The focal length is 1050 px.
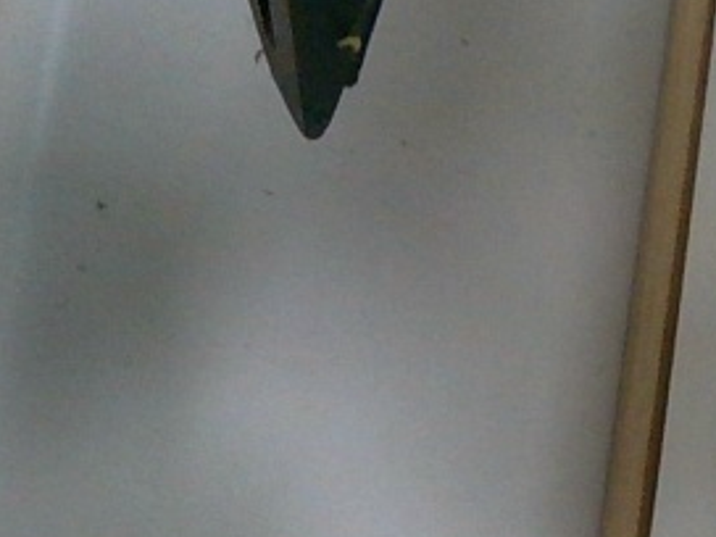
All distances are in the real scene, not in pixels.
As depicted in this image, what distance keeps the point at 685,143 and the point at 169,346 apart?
0.138m

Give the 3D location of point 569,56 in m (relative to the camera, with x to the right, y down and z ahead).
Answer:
(0.051, -0.050, 0.256)

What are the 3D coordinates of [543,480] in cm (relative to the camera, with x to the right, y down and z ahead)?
(4.4, 5.0, 24.0)

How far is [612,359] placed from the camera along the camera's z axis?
0.255m

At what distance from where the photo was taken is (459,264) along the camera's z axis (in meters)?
0.234

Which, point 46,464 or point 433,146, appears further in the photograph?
point 433,146

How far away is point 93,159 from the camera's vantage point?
0.195 meters

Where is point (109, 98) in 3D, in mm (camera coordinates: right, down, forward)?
(-44, -30, 198)

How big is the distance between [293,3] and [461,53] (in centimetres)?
13.5

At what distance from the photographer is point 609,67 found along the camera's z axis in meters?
0.262

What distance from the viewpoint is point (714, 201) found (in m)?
0.246

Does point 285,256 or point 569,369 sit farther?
point 569,369

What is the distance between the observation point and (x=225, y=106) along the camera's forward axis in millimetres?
209

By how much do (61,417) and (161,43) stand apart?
0.233ft

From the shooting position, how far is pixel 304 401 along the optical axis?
0.212 m

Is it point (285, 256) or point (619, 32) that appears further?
point (619, 32)

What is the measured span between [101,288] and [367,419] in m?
0.060

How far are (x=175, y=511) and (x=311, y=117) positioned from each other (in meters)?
0.102

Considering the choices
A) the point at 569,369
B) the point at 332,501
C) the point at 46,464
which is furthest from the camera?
the point at 569,369

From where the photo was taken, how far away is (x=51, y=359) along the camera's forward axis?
0.616 feet

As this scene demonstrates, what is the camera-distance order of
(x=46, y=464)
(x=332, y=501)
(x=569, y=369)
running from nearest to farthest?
(x=46, y=464) → (x=332, y=501) → (x=569, y=369)

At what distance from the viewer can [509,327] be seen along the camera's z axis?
0.786 ft
